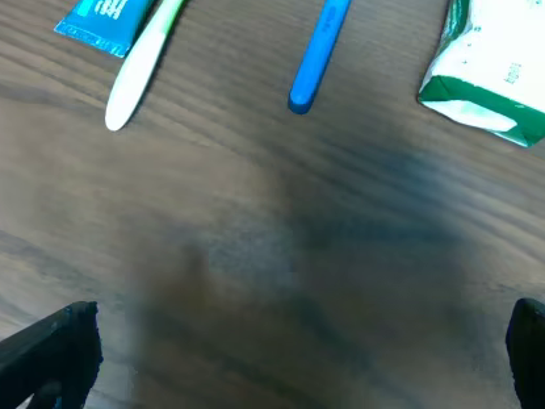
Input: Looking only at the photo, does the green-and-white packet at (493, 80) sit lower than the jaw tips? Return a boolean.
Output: False
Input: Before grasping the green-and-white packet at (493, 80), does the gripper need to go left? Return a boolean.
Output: False
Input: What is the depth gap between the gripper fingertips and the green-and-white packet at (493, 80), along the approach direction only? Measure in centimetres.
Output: About 10.2 centimetres
